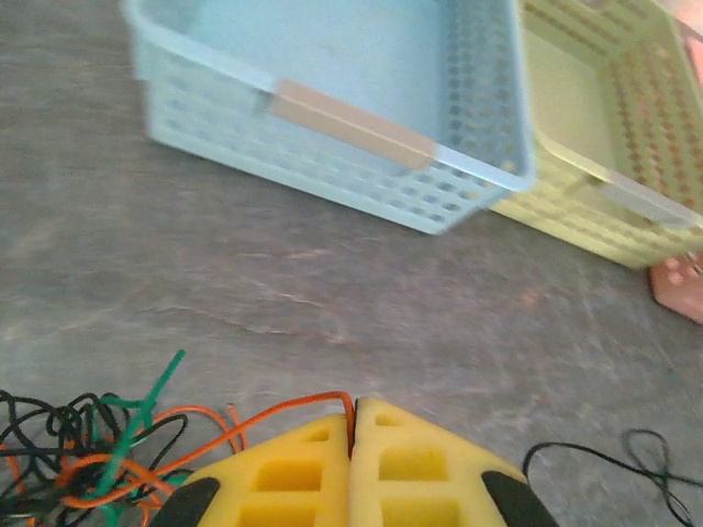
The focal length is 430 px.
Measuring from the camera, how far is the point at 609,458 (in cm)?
28.8

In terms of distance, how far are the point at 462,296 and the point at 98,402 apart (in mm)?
217

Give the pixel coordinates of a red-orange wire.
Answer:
(280, 411)

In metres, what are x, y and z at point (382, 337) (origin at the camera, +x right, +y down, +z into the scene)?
(0.021, 0.043, 0.254)

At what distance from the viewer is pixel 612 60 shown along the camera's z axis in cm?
47.9

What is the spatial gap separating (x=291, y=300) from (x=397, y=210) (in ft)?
0.288

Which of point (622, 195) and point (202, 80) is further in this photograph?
point (622, 195)

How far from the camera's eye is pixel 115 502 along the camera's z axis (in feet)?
0.543

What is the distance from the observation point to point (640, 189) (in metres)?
0.276

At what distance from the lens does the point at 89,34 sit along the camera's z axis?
0.830 ft

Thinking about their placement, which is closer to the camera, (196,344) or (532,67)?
(196,344)

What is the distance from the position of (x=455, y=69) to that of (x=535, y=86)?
135 mm

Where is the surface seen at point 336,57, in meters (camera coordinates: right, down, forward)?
(-0.007, -0.157, 0.327)

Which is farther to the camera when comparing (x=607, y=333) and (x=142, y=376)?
(x=607, y=333)

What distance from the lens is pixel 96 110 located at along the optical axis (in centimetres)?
23.7

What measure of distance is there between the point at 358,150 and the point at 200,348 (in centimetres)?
12.6

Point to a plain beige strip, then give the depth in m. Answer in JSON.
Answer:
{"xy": [352, 123], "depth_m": 0.193}

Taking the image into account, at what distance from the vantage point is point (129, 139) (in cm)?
23.7

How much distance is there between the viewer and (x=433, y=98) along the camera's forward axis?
35.5cm

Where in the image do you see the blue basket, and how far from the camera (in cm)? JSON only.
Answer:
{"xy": [330, 176], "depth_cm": 24.7}
